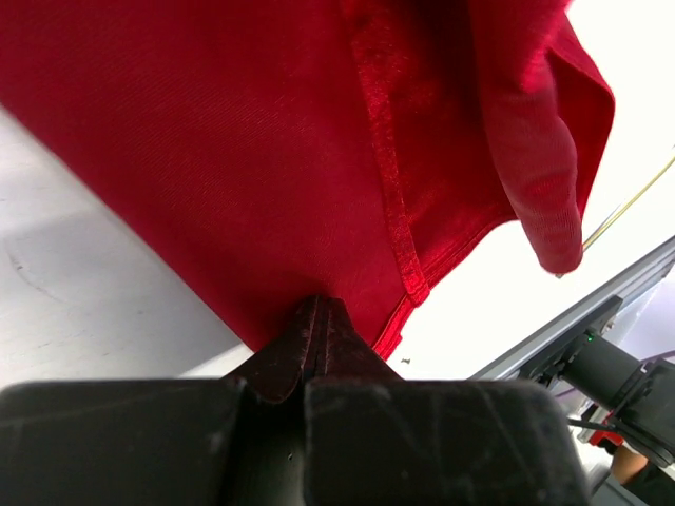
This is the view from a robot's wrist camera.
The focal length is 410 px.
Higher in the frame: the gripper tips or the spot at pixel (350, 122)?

the spot at pixel (350, 122)

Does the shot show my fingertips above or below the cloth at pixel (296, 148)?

below

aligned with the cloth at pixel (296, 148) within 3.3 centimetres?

no

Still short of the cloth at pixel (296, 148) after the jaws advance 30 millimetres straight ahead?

no

